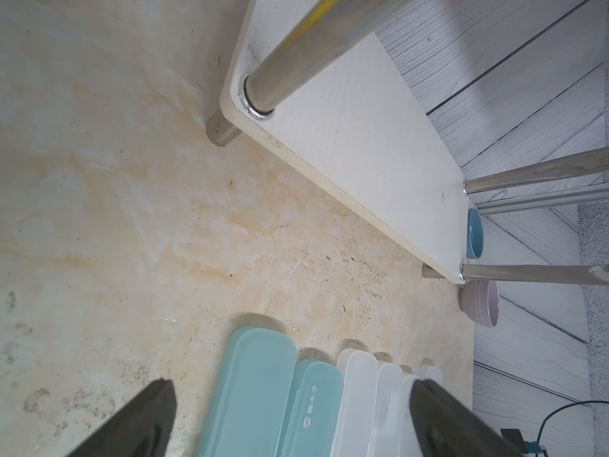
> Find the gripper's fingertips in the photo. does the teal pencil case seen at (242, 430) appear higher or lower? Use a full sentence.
The teal pencil case seen at (242, 430) is lower in the photo.
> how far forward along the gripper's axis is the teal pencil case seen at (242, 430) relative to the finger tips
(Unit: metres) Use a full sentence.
The forward distance from the fingertips along the tool axis to the teal pencil case seen at (242, 430) is 0.064 metres.
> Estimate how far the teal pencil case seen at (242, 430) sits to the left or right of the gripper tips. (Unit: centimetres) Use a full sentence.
The side-to-side move that centers the gripper on the teal pencil case seen at (242, 430) is 3.7 centimetres to the left.
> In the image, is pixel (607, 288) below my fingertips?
No.
